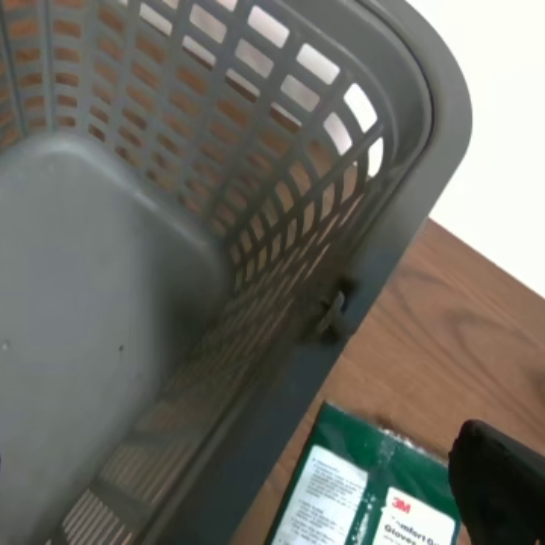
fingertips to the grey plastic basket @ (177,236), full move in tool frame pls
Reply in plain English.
In the end effector's own frame, reaching the grey plastic basket @ (177,236) takes a move of 4.4 cm left, 9.6 cm down and 34.7 cm forward.

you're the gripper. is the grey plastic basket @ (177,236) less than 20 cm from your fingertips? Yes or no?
no

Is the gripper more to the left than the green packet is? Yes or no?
yes

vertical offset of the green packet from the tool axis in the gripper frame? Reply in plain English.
Measured in the wrist cam image, the green packet's vertical distance from the end effector's aim line is 26.9 cm down.

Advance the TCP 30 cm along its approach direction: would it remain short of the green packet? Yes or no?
no

